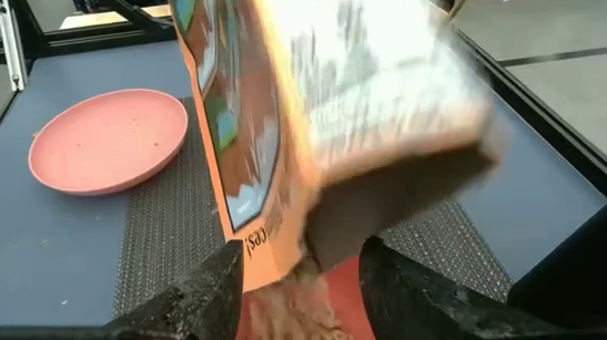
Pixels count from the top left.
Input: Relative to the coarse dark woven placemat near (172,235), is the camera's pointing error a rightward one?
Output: Yes
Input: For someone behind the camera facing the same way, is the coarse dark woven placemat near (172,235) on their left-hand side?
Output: Yes
